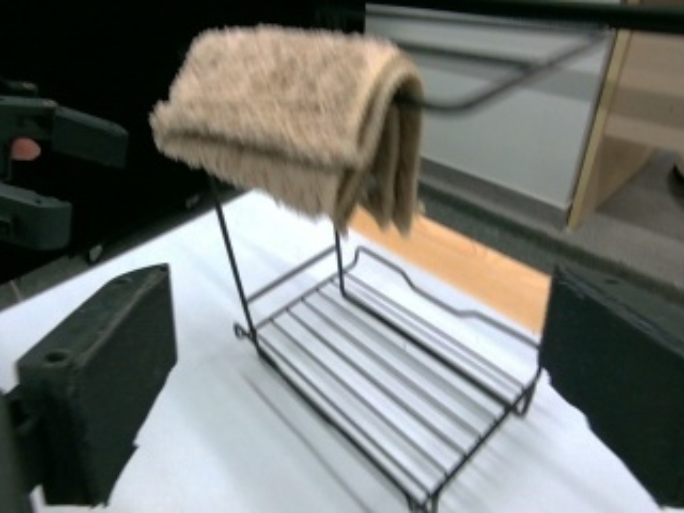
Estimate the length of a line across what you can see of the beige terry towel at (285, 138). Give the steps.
Physical size ≈ 6.8 cm
Endpoints: (280, 203), (295, 28)
Size in the image = √((295 - 280)² + (203 - 28)²) = 176 px
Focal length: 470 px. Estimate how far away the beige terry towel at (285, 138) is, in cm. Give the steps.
Depth = focal length × physical size / size in the image = 470 × 6.8 / 176 = 18.2 cm
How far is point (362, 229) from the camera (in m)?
0.583
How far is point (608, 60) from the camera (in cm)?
116.7
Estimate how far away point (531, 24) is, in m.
1.222
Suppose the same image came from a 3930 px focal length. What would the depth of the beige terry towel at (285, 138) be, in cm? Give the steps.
Depth = focal length × physical size / size in the image = 3930 × 6.8 / 176 = 151.8 cm
